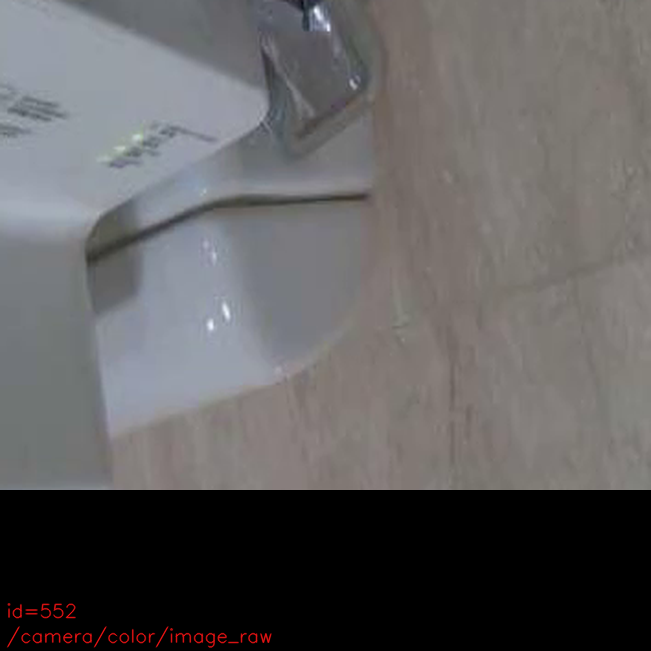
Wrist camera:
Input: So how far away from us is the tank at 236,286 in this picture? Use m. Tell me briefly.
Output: Around 0.257 m.
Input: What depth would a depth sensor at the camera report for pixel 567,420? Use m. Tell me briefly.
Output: That's 0.350 m.
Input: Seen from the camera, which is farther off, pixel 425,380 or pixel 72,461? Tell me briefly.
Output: Pixel 425,380 is further away.
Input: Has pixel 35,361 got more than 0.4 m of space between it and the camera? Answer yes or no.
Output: no
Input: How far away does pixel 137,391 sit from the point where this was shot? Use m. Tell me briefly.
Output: Looks like 0.294 m.
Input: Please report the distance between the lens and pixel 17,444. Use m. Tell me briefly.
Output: About 0.191 m from the camera.
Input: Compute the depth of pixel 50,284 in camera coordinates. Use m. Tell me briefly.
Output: Its depth is about 0.209 m.
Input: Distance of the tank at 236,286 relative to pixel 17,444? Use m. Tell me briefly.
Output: Looks like 0.095 m.
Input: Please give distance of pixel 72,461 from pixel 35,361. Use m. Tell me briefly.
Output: They're about 0.028 m apart.
